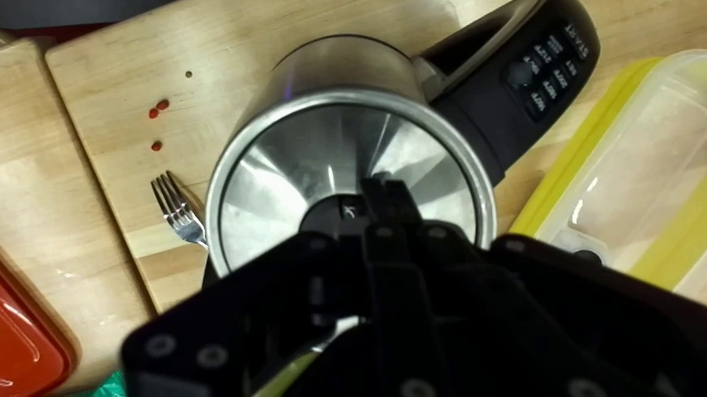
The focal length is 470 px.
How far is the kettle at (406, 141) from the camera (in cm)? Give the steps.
Real size ≈ 14.9 cm
Endpoints: (208, 188), (571, 103)
Size in pixels = √((571 - 208)² + (188 - 103)²) = 373 px
Distance = focal length · real size / size in pixels = 470 · 14.9 / 373 = 18.8 cm
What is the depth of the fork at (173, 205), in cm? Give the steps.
Real size ≈ 7.0 cm
Endpoints: (156, 177), (197, 243)
Size in pixels = √((197 - 156)² + (243 - 177)²) = 78 px
Distance = focal length · real size / size in pixels = 470 · 7.0 / 78 = 42.2 cm
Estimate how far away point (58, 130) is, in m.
0.421
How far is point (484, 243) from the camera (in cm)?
18.0
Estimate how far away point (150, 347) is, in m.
0.085
